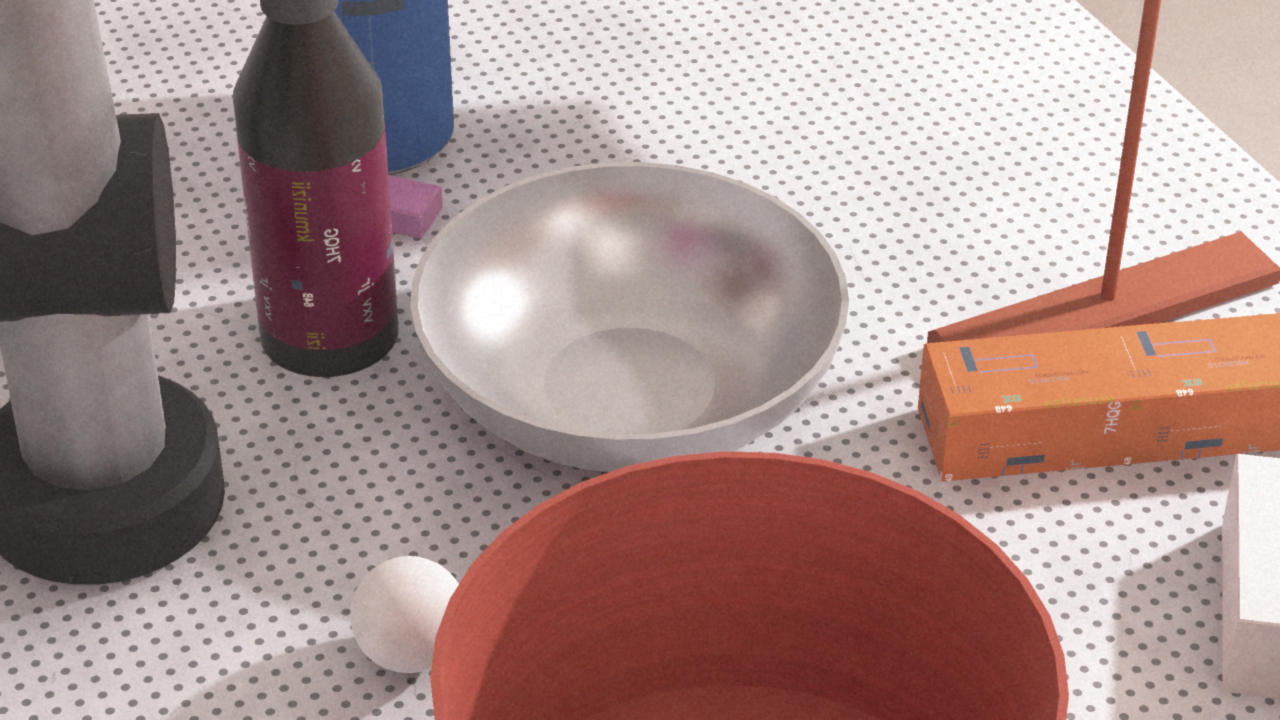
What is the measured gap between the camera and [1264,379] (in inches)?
42.26

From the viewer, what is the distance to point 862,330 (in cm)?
115.2

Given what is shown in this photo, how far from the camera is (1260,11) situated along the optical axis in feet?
8.535

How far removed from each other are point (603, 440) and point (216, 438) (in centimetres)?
15.4

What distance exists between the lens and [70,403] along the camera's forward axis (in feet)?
3.265

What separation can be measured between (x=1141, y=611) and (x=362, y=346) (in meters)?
0.337

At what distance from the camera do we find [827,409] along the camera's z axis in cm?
111.3

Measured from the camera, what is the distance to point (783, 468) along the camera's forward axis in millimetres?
923

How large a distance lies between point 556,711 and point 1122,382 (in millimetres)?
272

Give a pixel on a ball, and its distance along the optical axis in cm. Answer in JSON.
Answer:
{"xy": [401, 612], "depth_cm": 97.2}

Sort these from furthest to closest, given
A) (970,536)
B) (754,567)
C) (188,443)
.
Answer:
(188,443)
(754,567)
(970,536)

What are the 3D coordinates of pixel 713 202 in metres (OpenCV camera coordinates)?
(0.031, -0.067, 1.152)

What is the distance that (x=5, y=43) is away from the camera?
0.867m

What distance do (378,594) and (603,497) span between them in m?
0.109

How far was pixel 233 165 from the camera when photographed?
124.0cm

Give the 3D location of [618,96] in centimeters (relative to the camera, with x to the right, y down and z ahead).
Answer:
(-1.0, -12.5, 128.3)

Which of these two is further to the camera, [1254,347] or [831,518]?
[1254,347]

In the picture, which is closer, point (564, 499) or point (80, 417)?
point (564, 499)
